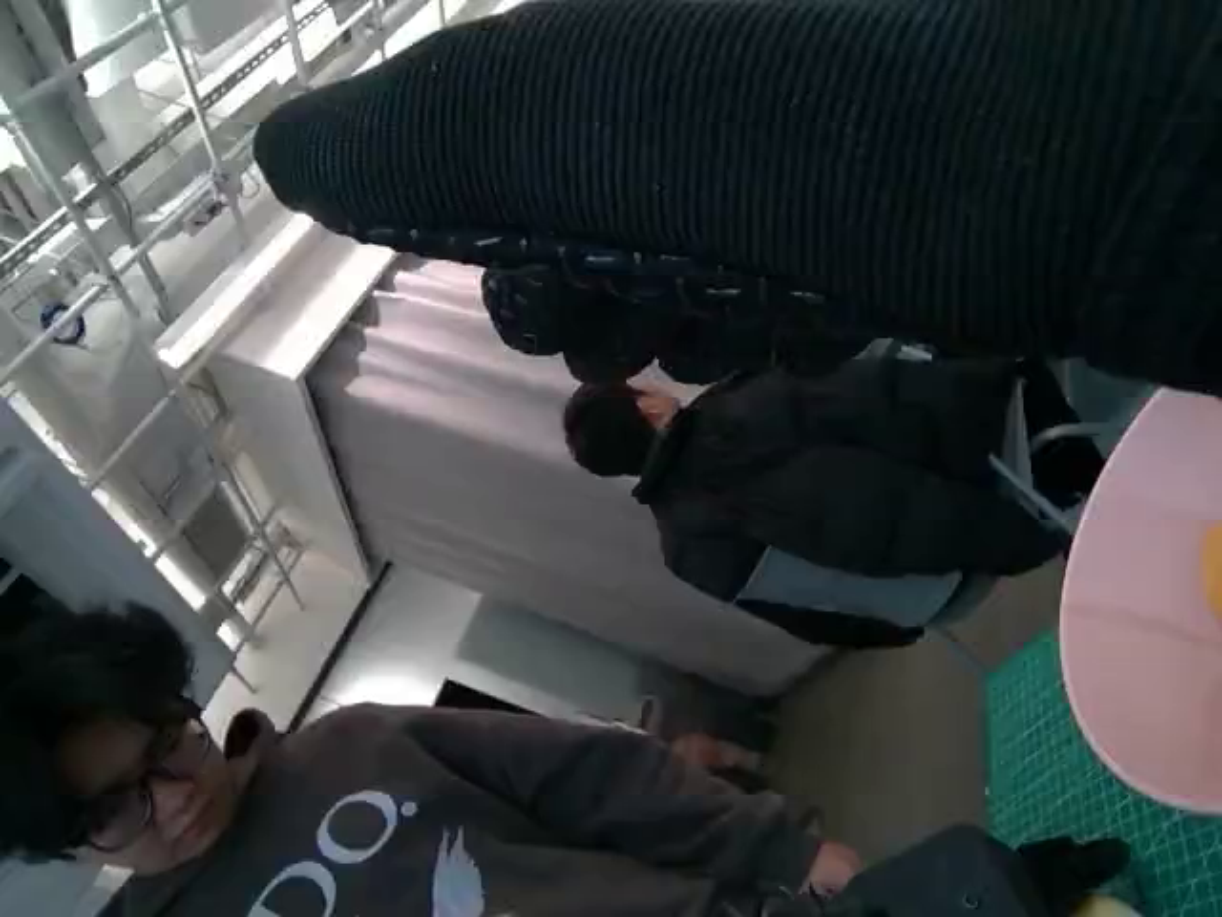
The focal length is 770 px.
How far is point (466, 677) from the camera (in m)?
4.41
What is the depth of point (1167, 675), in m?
0.28
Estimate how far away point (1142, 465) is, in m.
0.31
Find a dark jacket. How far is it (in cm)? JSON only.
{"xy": [854, 469], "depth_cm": 113.8}
